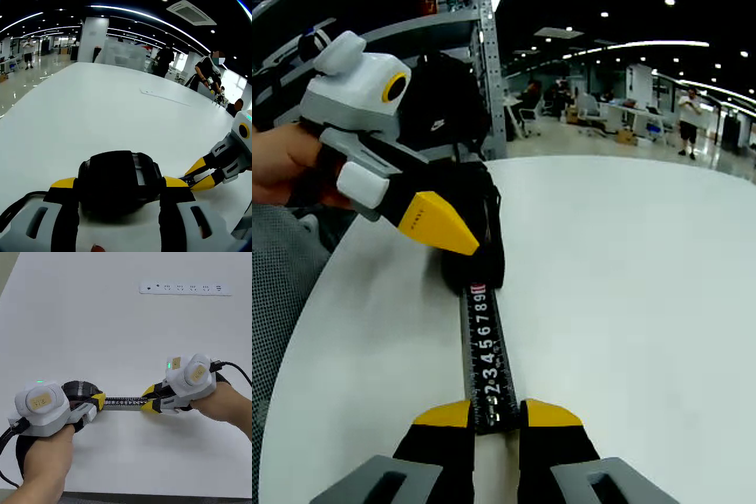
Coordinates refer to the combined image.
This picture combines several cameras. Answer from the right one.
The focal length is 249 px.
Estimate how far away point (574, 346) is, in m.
0.16
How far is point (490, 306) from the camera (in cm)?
17.4
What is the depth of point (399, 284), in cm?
22.3
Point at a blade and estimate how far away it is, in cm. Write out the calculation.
Location: (488, 354)
Edge pixels: (466, 362), (507, 353)
Apparent span = sqrt((507 - 466)^2 + (362 - 353)^2) = 42 px
Real span: about 2.5 cm
Distance from the camera = focal length * real span / apparent span = 249 * 2.5 / 42 = 14.8 cm
